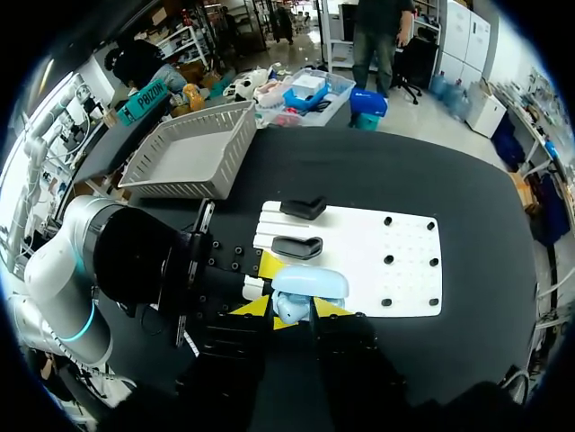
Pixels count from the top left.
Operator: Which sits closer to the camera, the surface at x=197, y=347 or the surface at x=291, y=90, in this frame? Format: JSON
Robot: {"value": "surface at x=197, y=347"}
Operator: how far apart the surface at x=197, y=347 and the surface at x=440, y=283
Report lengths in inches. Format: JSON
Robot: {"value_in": 15.5}
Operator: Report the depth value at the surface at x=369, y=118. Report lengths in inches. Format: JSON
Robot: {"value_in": 41.0}
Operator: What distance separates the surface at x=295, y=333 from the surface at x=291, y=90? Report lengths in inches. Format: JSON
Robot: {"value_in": 30.5}
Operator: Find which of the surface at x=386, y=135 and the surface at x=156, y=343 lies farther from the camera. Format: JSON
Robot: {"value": "surface at x=386, y=135"}
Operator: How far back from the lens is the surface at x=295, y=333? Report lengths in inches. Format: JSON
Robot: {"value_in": 9.0}
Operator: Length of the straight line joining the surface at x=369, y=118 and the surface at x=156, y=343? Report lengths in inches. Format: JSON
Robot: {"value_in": 57.3}
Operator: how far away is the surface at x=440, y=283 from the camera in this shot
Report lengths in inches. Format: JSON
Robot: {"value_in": 8.4}
